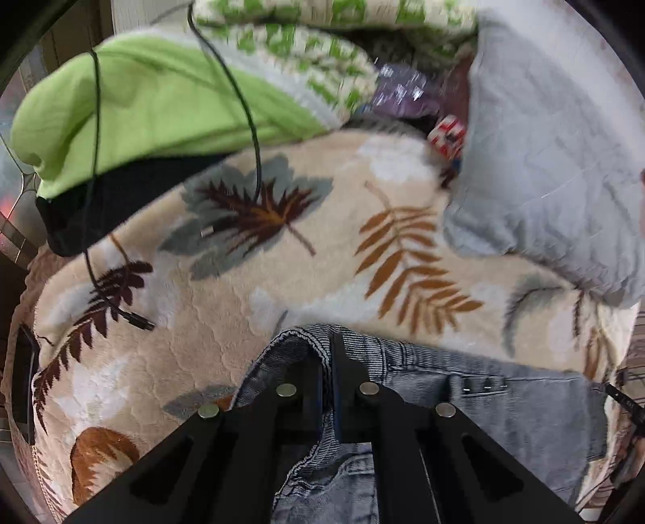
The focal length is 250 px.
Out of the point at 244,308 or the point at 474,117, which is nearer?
the point at 244,308

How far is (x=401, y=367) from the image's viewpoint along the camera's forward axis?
0.440ft

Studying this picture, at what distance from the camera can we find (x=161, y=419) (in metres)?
0.14

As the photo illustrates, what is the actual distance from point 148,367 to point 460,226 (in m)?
0.35

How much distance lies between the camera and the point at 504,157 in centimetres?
19.7

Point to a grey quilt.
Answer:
(556,161)

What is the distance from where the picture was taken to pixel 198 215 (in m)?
0.20

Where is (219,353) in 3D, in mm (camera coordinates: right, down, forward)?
(-79, 59, 175)

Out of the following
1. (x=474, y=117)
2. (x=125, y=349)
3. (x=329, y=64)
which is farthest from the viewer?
(x=474, y=117)

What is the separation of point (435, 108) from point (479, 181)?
0.18 m

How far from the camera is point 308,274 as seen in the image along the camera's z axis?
0.694 ft

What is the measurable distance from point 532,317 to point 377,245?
24.6 cm

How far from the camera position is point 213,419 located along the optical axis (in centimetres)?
6.1

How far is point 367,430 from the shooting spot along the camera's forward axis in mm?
63

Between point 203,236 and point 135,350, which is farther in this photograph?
point 203,236

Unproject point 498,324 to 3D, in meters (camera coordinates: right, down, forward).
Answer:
(0.201, 0.054, 0.228)

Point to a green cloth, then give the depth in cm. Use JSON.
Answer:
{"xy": [153, 109], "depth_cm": 12.9}

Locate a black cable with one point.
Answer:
(250,121)

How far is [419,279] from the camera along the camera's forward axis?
0.23 metres

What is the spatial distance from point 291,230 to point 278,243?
0.02 m
